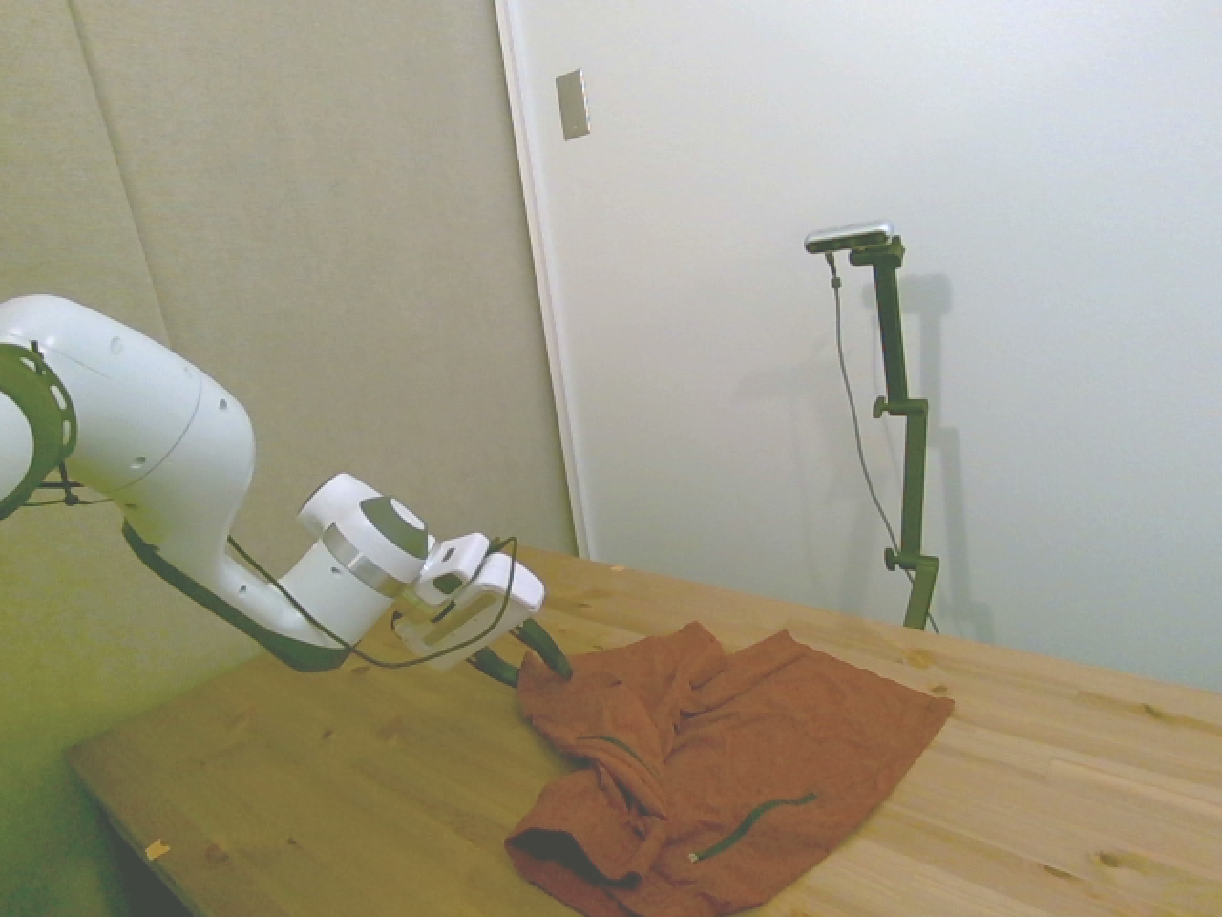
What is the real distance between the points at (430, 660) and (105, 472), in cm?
48.1
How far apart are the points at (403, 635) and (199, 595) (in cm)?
30.9
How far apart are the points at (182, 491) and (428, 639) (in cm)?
40.9
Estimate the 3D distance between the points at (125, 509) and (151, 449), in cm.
7.4
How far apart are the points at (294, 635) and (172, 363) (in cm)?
28.1
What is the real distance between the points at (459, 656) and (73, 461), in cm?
49.4
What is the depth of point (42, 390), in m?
0.41
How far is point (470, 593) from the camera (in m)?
0.81
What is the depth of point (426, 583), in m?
0.81
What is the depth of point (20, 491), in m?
0.40
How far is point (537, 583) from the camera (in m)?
0.83
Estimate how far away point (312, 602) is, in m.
0.70
